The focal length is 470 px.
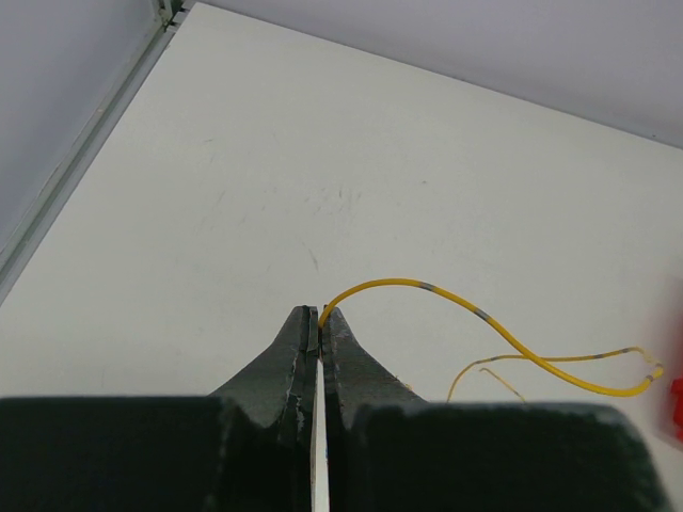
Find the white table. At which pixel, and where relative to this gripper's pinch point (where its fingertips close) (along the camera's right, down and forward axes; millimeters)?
(295, 160), offset (-47, -129, 379)

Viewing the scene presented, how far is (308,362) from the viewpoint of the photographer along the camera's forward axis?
97mm

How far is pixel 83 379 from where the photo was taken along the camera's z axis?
397 mm

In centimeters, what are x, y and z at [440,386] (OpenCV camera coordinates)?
(9.2, 12.2, 43.4)

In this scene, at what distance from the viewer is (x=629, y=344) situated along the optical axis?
0.48m

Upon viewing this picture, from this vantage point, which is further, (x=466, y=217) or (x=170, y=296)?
(x=466, y=217)

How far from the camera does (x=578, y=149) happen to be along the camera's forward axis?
1.927 ft

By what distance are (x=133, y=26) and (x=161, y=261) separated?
0.35 metres

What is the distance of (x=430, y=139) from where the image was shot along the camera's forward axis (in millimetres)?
565

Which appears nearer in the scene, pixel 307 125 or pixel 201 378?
pixel 201 378

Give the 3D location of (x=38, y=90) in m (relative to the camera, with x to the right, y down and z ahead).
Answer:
(-0.317, -0.174, 0.472)

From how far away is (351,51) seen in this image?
0.62 metres

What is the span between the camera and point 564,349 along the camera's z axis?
1.528 feet

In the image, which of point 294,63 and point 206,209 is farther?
point 294,63

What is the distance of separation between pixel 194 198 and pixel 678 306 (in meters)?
0.53

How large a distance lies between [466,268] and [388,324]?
108mm

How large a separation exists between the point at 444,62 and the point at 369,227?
277mm

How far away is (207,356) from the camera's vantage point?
419mm

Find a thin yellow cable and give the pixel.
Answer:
(498, 329)
